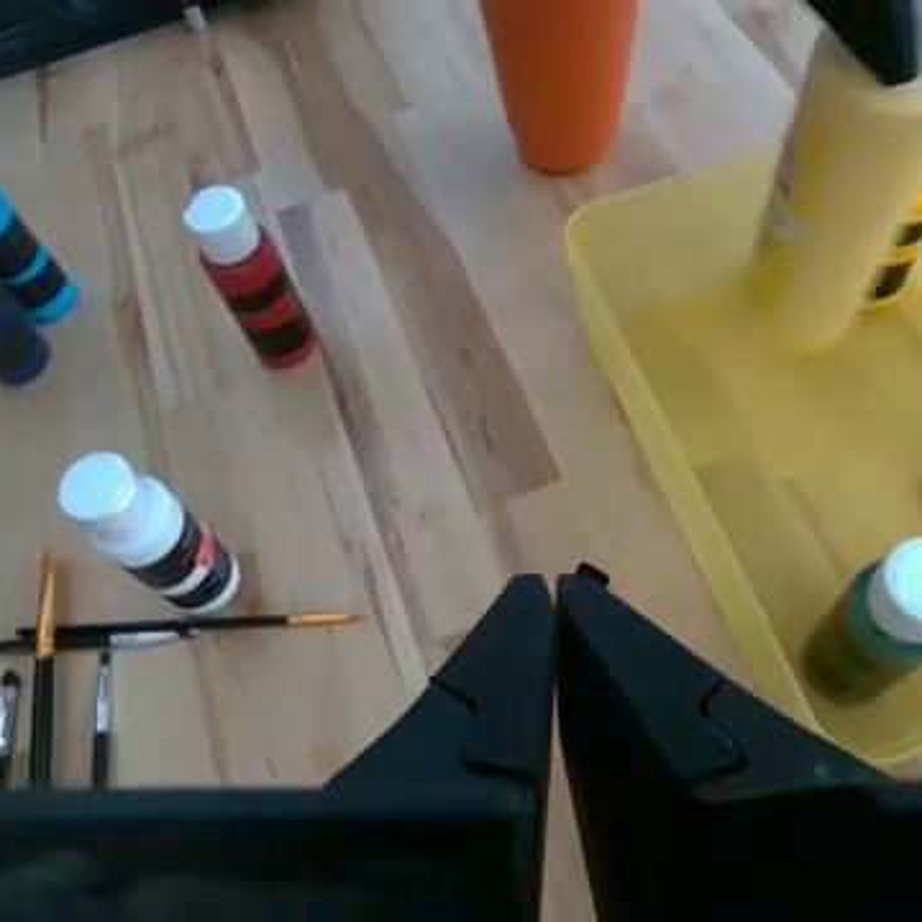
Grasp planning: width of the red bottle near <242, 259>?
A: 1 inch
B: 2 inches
A: 1 inch
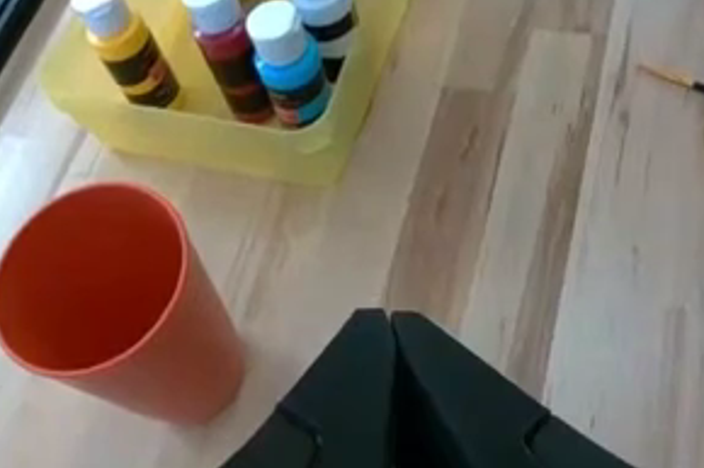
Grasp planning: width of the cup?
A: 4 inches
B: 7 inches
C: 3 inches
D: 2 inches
A: 4 inches
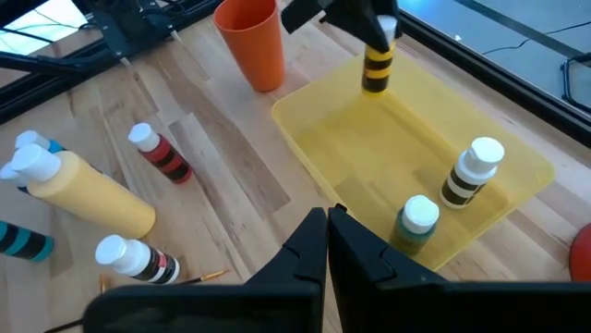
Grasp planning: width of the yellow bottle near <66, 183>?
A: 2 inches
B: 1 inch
A: 2 inches
